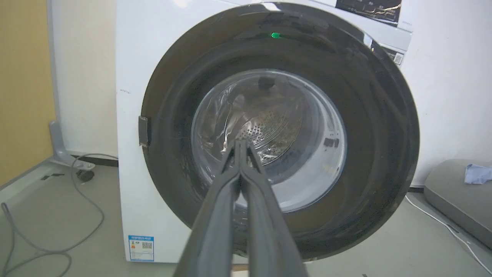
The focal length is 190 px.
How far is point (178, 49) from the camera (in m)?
0.32
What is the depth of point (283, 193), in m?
0.48
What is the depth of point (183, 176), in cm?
42.4
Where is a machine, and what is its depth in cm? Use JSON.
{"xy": [219, 82], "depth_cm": 38.1}
